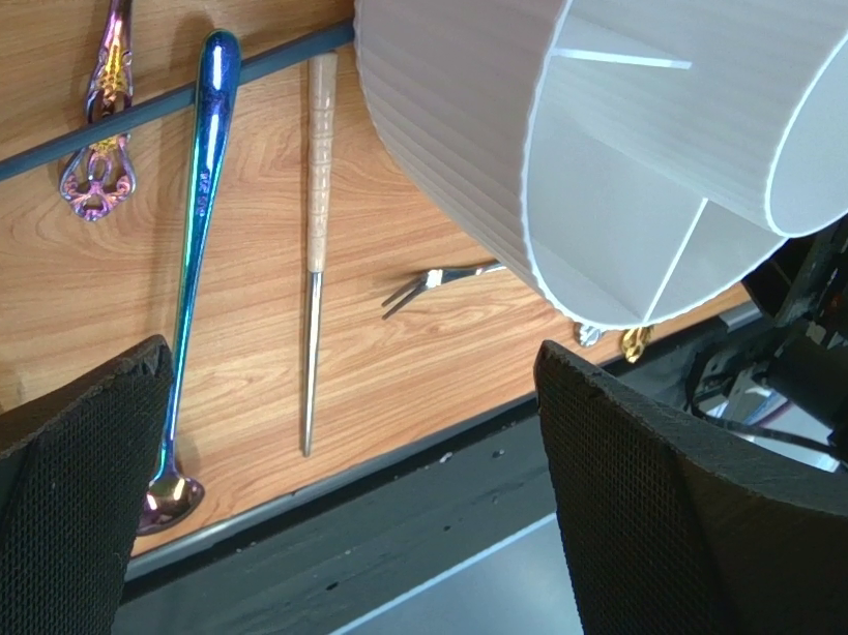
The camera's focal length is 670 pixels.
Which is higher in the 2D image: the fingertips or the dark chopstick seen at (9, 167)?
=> the dark chopstick seen at (9, 167)
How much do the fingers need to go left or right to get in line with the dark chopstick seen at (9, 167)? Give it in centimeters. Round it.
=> left by 9 centimeters
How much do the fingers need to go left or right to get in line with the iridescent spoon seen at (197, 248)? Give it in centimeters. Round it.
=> left by 5 centimeters
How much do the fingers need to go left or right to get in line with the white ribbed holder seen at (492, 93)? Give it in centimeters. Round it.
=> right by 3 centimeters
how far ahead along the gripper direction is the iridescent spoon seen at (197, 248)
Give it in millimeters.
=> 56 millimeters
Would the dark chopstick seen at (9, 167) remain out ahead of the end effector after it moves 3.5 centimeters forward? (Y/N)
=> Y
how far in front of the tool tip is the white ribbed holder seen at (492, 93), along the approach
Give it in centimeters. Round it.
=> 4 centimeters
